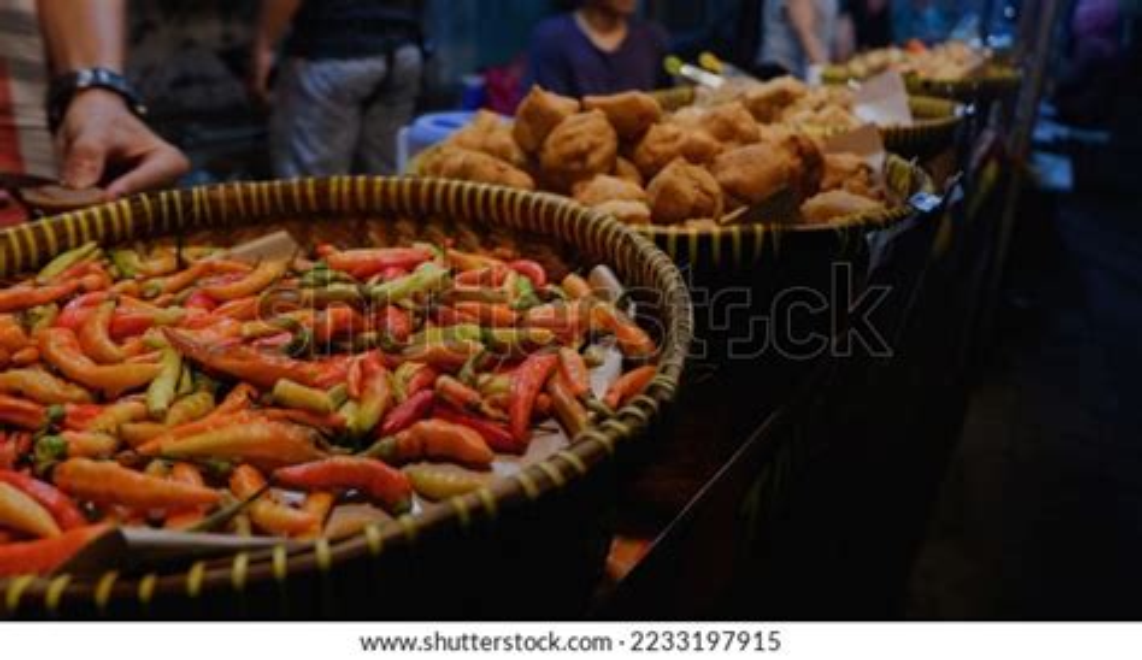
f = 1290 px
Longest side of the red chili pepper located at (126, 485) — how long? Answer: Maybe 5.1cm.
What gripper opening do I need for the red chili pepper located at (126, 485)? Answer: 1.1cm
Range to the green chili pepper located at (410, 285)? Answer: About 53.1cm from the camera.
